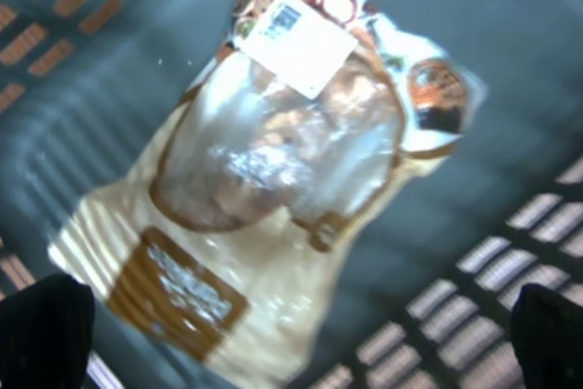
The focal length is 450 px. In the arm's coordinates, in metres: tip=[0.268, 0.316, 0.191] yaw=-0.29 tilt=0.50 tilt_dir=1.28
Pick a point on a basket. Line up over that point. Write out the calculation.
Basket: pixel (48, 0)
Going straight down, the gripper lands at: (299, 220)
Offset right in the picture ≈ -0.120 m
Offset up in the picture ≈ 0.104 m
Picture right, in the arm's axes = (cos(yaw), sin(yaw)) = (cos(-0.29), sin(-0.29)) = (0.958, -0.286)
Picture up, in the arm's axes = (-sin(yaw), cos(yaw)) = (0.286, 0.958)
Move = offset right × picture right + offset up × picture up = -0.120 × (0.958, -0.286) + 0.104 × (0.286, 0.958) = (-0.085, 0.134) m
Target = tip + move = (0.268, 0.316) + (-0.085, 0.134) = (0.183, 0.450) m
Length of the move = √((-0.085)² + 0.134²) = 0.159 m
Already lined up (within 0.02 m)? 0.159 ≥ 0.02, so no
